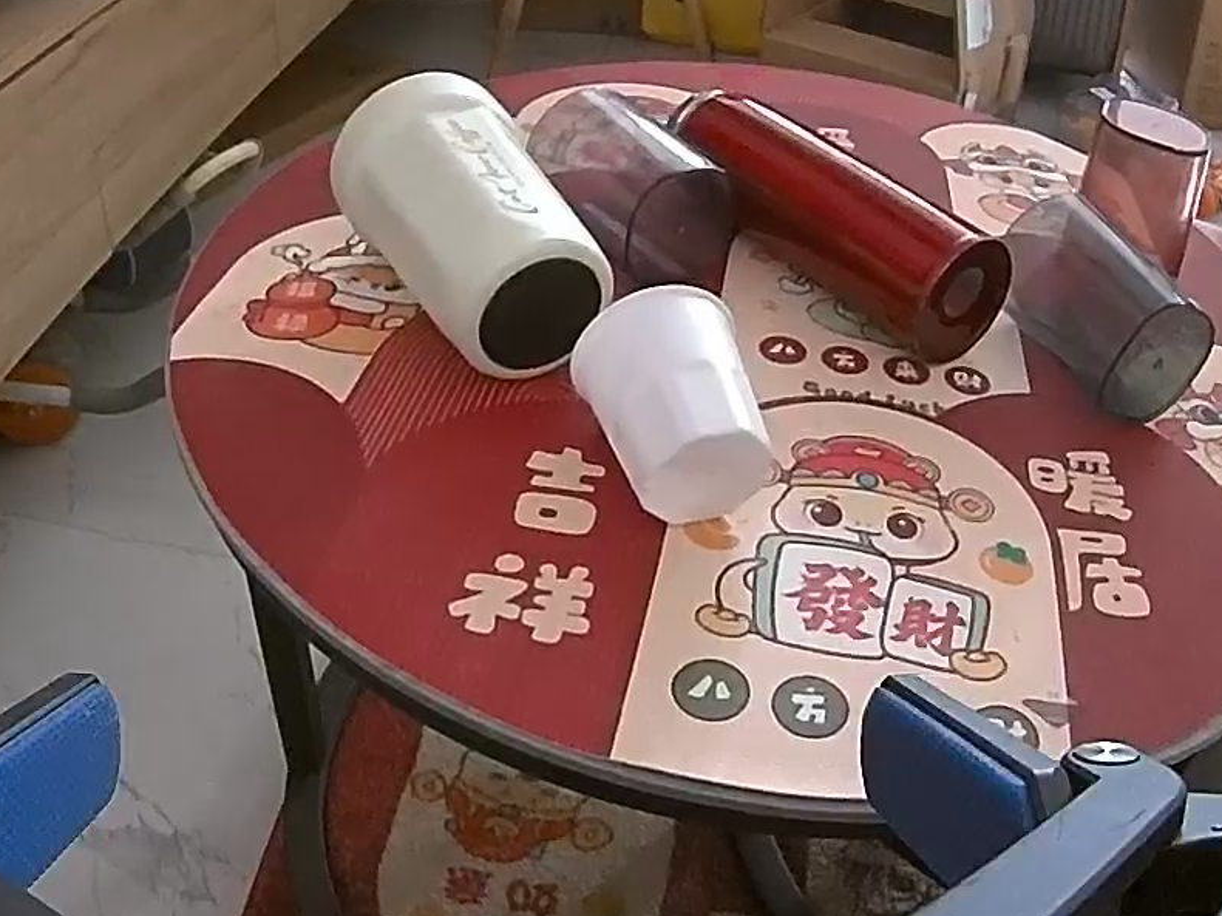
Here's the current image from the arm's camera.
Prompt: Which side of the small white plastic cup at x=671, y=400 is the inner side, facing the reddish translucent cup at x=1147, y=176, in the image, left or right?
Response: right

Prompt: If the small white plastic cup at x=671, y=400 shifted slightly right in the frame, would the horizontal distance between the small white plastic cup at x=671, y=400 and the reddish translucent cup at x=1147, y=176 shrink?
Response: yes

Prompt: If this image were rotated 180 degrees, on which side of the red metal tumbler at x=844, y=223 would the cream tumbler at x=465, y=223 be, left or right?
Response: right

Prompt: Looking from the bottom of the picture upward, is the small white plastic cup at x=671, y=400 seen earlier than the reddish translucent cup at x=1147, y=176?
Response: yes

